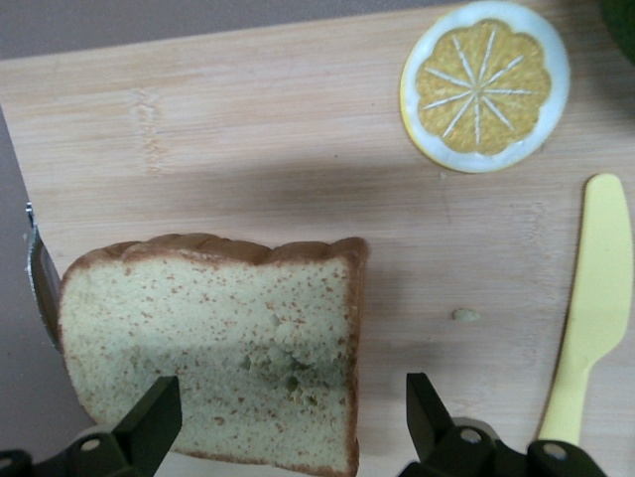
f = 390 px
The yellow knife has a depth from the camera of 15 centimeters.
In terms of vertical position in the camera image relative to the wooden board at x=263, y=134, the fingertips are further down.
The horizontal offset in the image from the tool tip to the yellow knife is 13 centimeters right.
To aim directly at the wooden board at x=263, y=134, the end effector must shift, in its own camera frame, up.
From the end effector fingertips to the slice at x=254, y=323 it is 3 centimeters.
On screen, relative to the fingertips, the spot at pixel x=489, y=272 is higher.
